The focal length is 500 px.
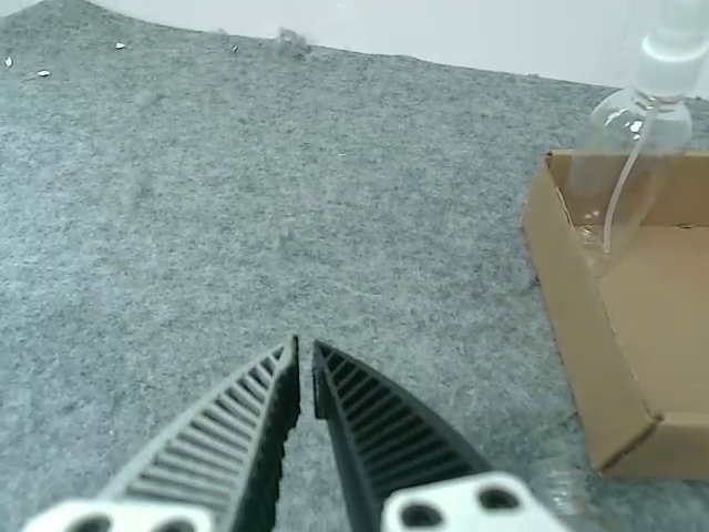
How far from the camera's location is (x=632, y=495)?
0.200 meters

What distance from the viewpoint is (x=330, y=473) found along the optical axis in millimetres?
198

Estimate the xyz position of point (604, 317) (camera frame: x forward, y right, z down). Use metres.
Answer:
(0.203, 0.102, 0.019)

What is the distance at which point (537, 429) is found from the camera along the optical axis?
21.5cm

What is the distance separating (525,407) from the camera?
0.724 feet

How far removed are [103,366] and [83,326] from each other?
26 mm

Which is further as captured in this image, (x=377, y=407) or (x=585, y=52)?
(x=585, y=52)

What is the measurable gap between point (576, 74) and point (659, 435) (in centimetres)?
30.7

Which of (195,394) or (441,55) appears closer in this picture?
(195,394)

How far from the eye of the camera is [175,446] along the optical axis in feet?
0.299

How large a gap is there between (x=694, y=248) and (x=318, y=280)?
0.208 m

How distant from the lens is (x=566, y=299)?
0.234m

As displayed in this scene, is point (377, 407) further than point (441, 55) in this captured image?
No

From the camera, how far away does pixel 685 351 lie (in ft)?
0.794

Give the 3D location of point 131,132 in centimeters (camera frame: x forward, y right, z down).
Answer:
(32.5, -14.4, -8.9)

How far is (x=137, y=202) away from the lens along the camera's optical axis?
28.6 centimetres

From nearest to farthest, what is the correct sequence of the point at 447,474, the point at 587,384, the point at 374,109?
the point at 447,474 → the point at 587,384 → the point at 374,109

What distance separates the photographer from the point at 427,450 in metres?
0.090

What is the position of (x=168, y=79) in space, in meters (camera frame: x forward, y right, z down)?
(0.365, -0.134, -0.138)

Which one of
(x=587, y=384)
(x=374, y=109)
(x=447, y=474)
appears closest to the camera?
(x=447, y=474)

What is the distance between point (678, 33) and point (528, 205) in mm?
112

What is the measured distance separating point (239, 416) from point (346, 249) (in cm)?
17.8

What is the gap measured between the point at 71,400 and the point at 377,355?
0.137 meters
